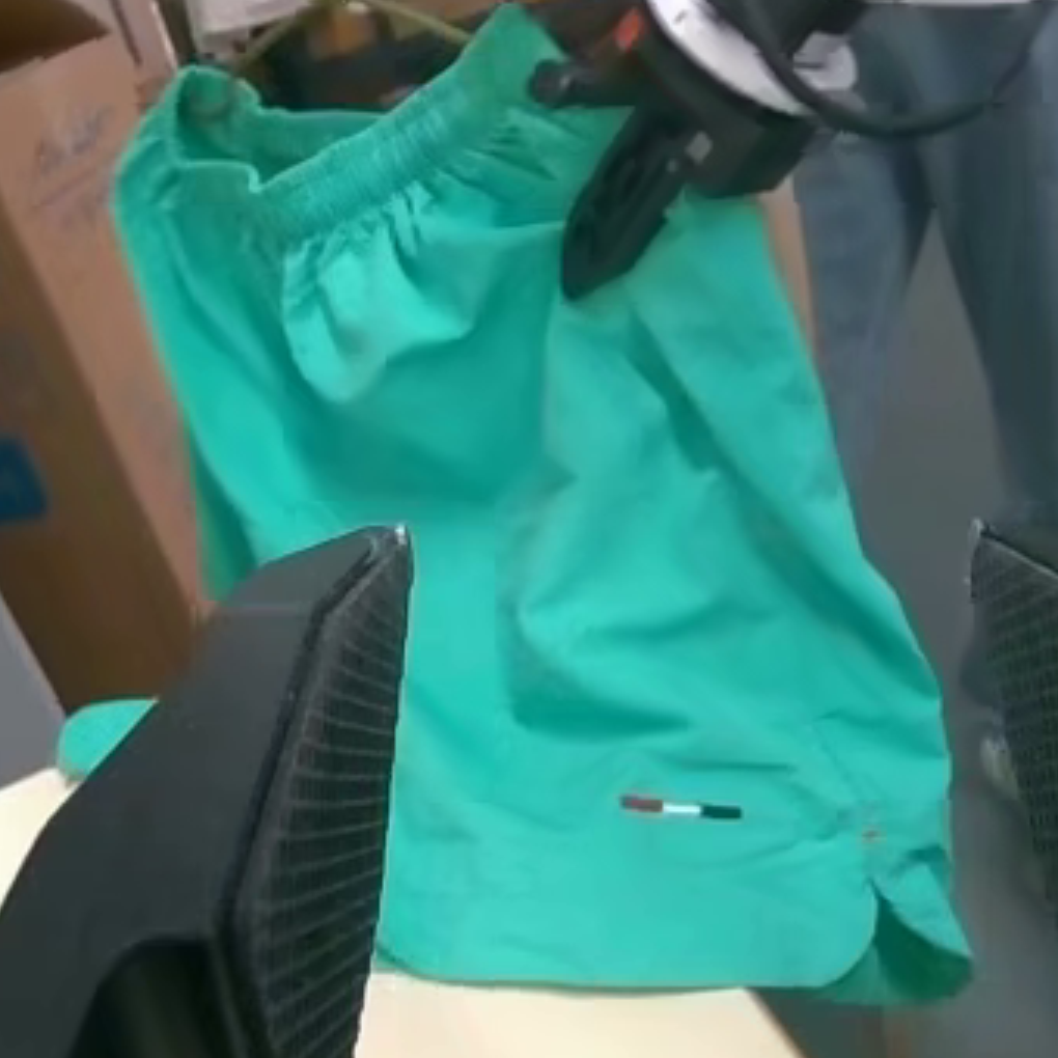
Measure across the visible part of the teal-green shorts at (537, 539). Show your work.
True size ≈ 29.6 cm
Endpoints: (374, 114), (709, 988)
Size in the image = √((709 - 374)² + (988 - 114)²) = 936 px
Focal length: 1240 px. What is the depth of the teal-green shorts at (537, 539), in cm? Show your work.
Depth = focal length · true size / size in the image = 1240 · 29.6 / 936 = 39.2 cm
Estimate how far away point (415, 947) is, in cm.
36.9
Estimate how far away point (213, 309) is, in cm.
43.0
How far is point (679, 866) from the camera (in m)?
0.382
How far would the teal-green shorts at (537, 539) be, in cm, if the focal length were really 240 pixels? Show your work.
Depth = focal length · true size / size in the image = 240 · 29.6 / 936 = 7.6 cm
